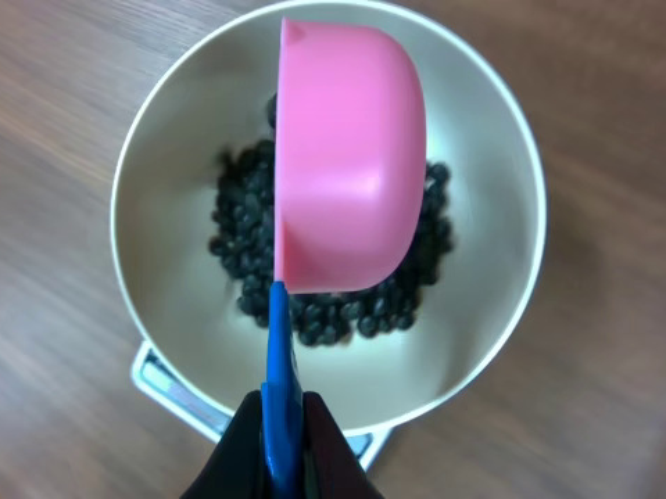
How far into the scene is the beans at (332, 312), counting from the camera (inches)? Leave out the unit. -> 8.8
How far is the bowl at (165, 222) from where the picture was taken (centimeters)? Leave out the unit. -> 20.9
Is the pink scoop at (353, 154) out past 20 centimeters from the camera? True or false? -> False.
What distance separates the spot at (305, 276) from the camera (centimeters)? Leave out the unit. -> 12.3
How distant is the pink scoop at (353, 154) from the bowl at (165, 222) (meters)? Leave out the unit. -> 0.129
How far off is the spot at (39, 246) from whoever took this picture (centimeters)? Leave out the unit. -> 30.3
